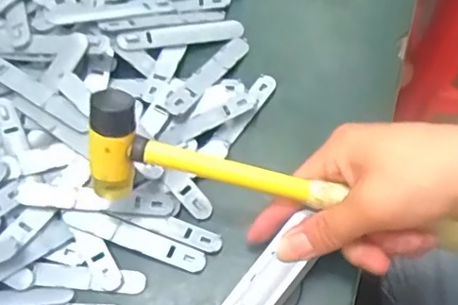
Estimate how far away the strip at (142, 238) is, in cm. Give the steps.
Opposite edges: (65, 212), (205, 266)
Physical size ~ 9.8 cm
Apparent size = sqrt((205 - 65)**2 + (266 - 212)**2) = 150 px
Focal length ~ 540 px
Distance from the camera = focal length * physical size / apparent size = 540 * 9.8 / 150 = 35.3 cm
